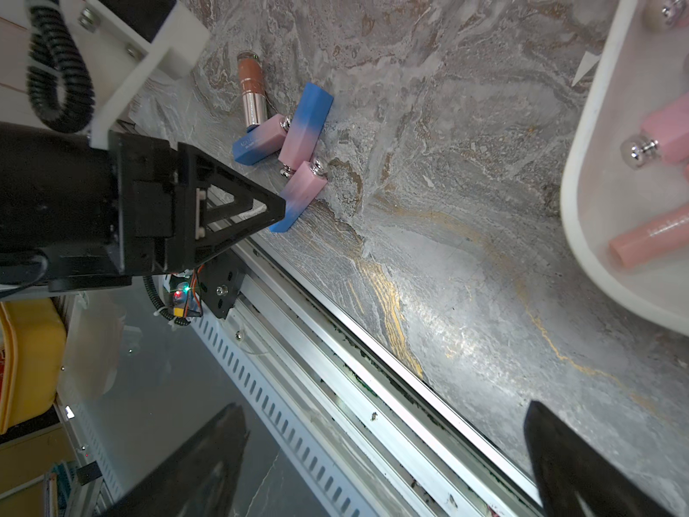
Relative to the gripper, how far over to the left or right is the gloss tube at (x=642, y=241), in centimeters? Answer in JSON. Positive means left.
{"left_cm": -13.1}
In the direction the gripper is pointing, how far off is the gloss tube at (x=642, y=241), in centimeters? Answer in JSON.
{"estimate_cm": 7.6}
